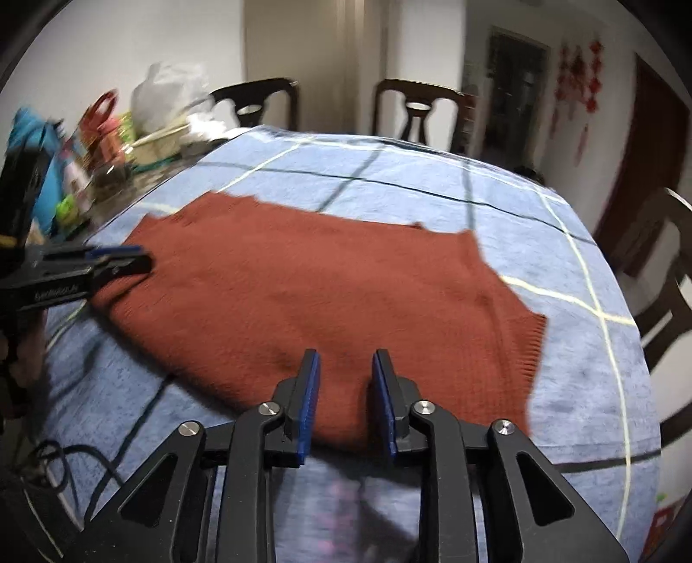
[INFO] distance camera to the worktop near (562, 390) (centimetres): 12.7
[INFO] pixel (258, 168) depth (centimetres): 39.3
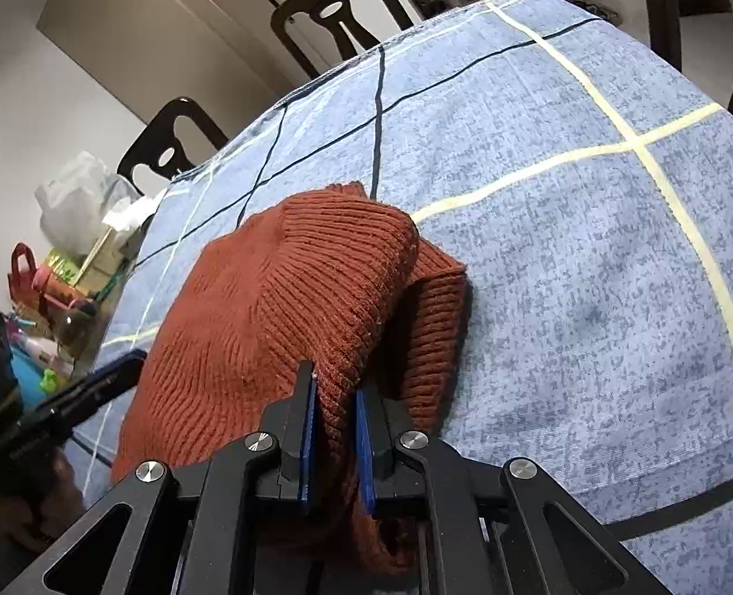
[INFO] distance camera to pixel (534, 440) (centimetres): 9.9
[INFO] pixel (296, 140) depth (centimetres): 37.0
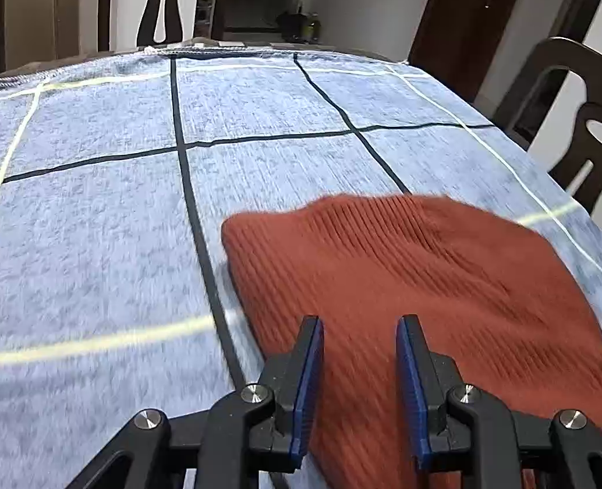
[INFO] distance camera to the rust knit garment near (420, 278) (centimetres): 17.5
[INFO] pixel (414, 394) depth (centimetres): 8.2
